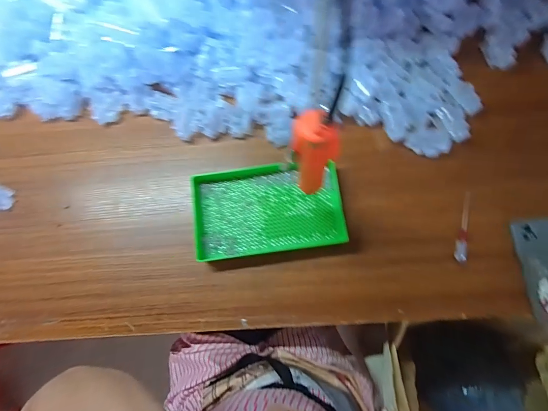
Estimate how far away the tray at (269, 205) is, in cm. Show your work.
Opposite edges: (194, 219), (341, 199)
Physical span parallel to the image plane ≈ 25.3 cm
Span in pixels = √((341 − 194)² + (219 − 199)²) = 148 px
Focal length ≈ 310 px
Distance = focal length × physical span ÷ span in pixels = 310 × 25.3 ÷ 148 = 53.0 cm
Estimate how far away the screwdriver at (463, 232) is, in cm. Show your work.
Opposite edges: (466, 191), (460, 263)
Physical span parallel to the image plane ≈ 11.6 cm
Span in pixels = √((466 − 460)² + (263 − 191)²) = 72 px
Distance = focal length × physical span ÷ span in pixels = 310 × 11.6 ÷ 72 = 49.9 cm
